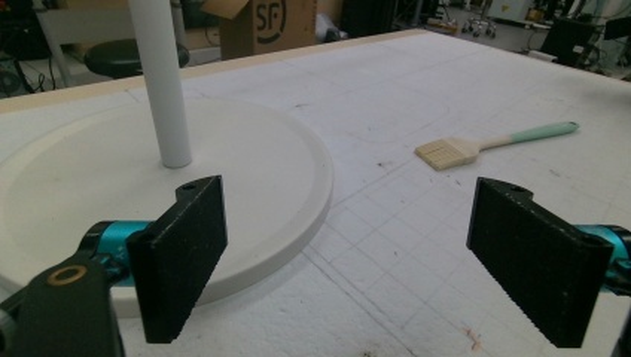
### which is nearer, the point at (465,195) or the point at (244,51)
the point at (465,195)

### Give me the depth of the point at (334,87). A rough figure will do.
379 mm

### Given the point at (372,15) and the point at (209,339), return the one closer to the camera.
the point at (209,339)

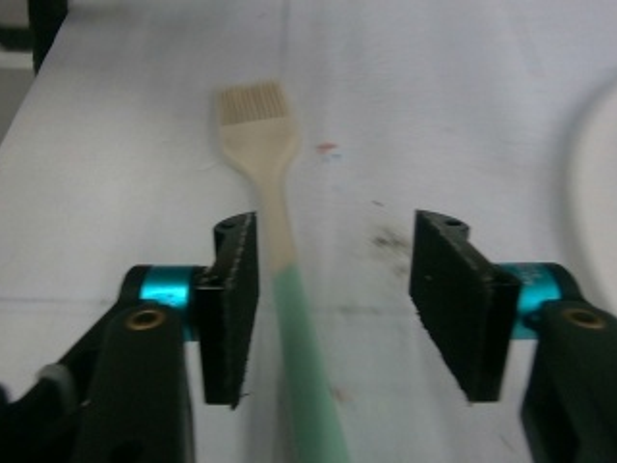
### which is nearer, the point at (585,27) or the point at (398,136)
the point at (398,136)

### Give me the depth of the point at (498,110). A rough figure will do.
194 mm

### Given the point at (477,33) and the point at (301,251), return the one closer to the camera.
the point at (301,251)

